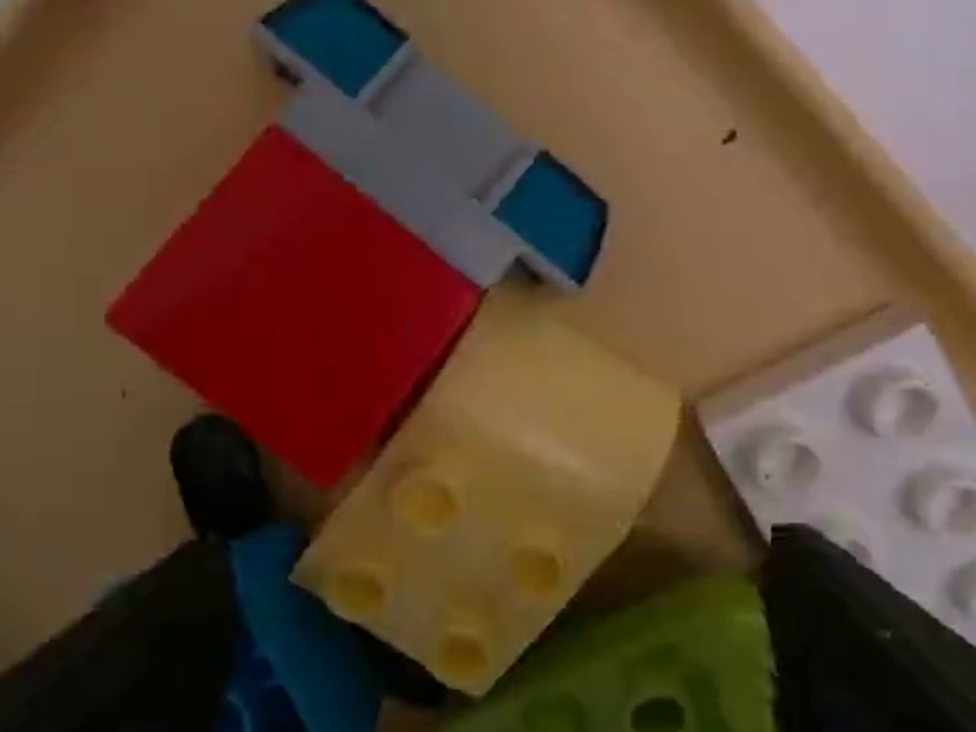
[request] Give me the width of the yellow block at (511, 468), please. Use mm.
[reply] 32 millimeters
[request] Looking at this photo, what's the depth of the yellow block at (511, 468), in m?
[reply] 0.105 meters
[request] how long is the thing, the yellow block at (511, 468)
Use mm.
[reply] 49 millimeters
